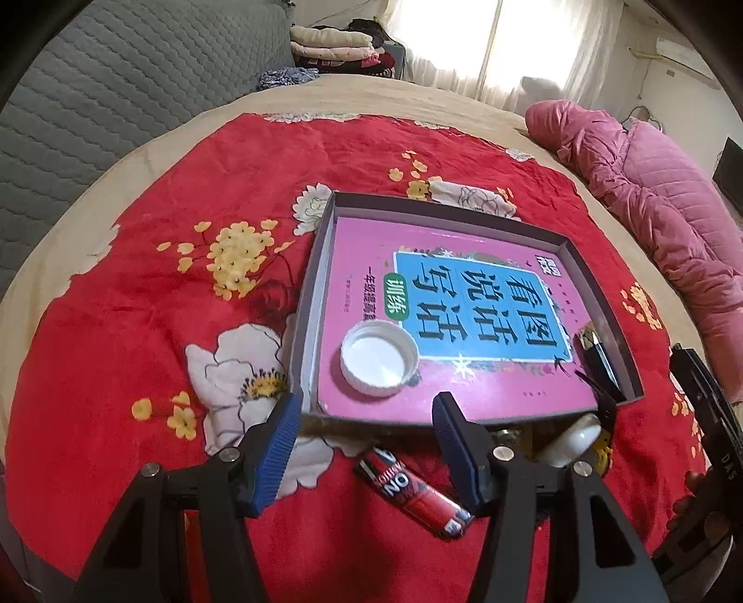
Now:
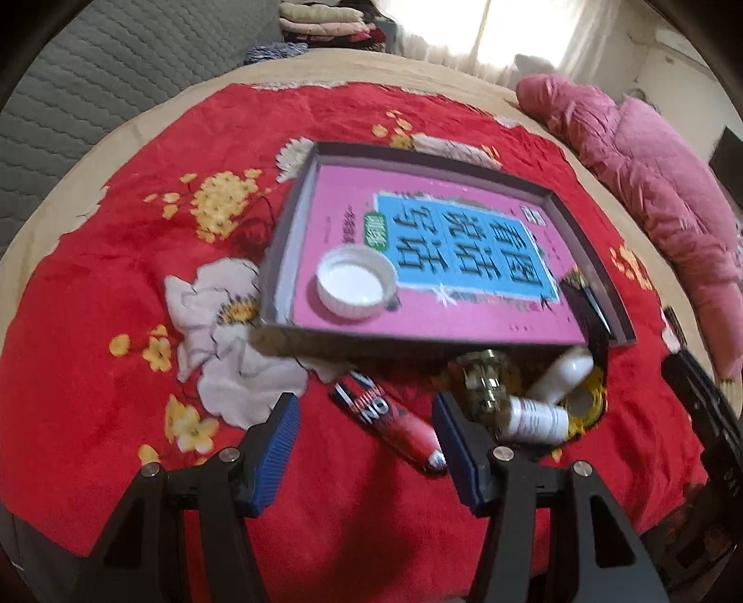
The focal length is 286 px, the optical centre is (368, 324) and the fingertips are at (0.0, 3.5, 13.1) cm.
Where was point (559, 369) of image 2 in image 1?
[567, 439]
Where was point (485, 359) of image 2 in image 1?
[500, 436]
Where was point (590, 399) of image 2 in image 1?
[596, 458]
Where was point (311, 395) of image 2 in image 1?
[335, 469]
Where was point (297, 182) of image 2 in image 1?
[317, 242]
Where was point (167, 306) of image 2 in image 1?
[190, 378]
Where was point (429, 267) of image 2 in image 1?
[449, 336]
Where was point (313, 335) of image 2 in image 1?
[339, 419]
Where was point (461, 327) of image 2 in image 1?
[478, 398]
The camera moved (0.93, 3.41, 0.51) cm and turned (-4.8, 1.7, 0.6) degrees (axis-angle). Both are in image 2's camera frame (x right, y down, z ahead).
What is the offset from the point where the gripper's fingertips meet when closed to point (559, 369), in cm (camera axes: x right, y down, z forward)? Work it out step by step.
Same point in image 1: (567, 439)
Lens distortion: too large to triangulate
Depth ≈ 14.7 cm
Right of the camera ≈ 11.8 cm
Down from the camera ≈ 2.8 cm
Offset = (right, down, depth) - fingertips = (11.8, 2.8, 14.7) - (0.0, 3.5, 13.1) = (11.8, -0.7, 1.6) cm
Is that point where the fingertips would close? no
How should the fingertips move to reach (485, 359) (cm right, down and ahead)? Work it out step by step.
Same point in image 1: (500, 436)
Lens distortion: too large to triangulate
Depth ≈ 15.2 cm
Right of the camera ≈ 6.6 cm
Down from the camera ≈ 2.0 cm
Offset = (right, down, depth) - fingertips = (6.6, 2.0, 15.2) - (0.0, 3.5, 13.1) = (6.6, -1.5, 2.1) cm
Is that point where the fingertips would close? no
